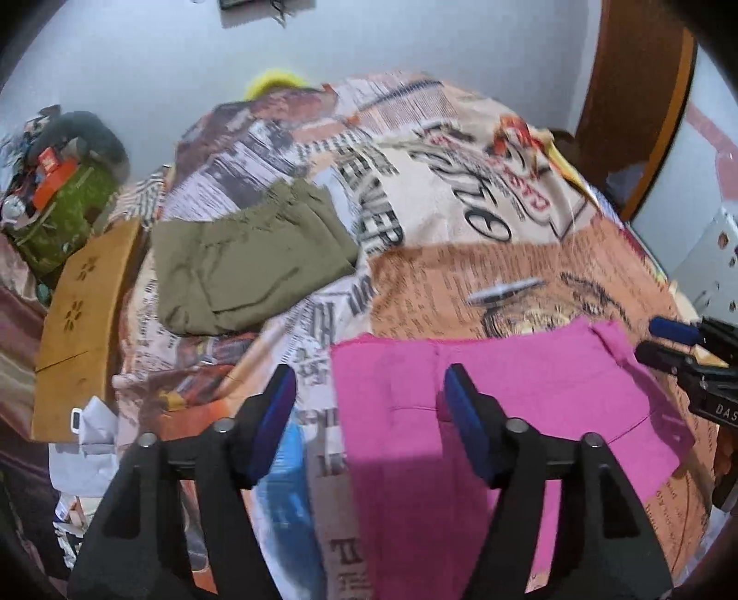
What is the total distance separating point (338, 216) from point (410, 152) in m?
0.145

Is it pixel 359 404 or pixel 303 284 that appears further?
pixel 303 284

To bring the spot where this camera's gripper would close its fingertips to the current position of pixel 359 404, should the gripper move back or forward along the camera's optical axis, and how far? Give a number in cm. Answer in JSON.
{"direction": "forward", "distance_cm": 4.1}

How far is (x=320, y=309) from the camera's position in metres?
0.284

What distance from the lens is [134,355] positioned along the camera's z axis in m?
0.266

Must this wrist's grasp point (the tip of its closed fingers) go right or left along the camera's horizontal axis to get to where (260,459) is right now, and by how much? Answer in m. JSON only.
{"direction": "left", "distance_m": 0.033}

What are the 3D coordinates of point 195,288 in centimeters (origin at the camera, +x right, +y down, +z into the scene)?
(-21.7, -1.1, 30.6)

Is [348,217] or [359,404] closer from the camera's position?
[359,404]

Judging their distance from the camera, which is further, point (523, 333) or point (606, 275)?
point (606, 275)

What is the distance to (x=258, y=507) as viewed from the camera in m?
0.148

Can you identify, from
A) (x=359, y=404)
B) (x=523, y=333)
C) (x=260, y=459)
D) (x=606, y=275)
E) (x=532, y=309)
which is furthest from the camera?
(x=606, y=275)

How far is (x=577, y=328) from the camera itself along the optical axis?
198mm

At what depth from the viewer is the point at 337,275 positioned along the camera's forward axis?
291 millimetres

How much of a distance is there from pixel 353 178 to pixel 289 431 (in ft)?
1.042

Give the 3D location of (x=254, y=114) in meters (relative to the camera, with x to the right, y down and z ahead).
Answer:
(-0.258, -0.410, 0.501)

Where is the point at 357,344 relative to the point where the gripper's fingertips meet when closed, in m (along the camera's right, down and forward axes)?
(-0.009, 0.000, 0.081)

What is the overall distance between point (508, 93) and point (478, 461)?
6.715 ft

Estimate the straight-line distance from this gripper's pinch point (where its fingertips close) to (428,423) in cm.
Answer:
5.4

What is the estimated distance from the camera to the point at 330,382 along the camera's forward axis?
0.206 meters

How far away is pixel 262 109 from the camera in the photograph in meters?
0.512

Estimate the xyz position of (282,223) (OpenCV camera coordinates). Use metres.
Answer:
(-0.115, -0.097, 0.352)

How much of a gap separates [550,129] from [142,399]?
262.5 centimetres

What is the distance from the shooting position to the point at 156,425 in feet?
0.709

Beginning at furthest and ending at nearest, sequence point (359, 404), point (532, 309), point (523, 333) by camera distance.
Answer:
point (532, 309)
point (523, 333)
point (359, 404)

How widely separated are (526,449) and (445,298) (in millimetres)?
215

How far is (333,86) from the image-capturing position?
547 millimetres

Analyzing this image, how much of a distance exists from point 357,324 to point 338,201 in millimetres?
200
